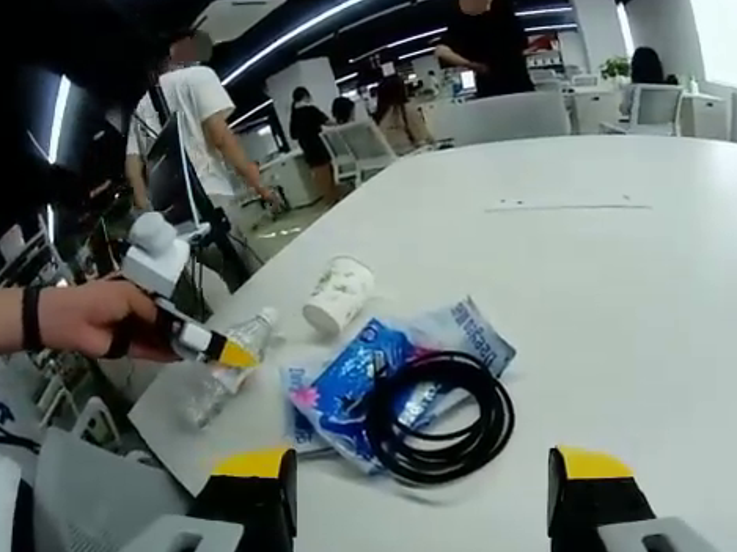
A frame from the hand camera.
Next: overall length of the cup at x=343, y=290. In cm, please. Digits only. 9.8
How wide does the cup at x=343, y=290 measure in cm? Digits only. 6.0
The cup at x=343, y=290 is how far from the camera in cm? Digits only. 38.1
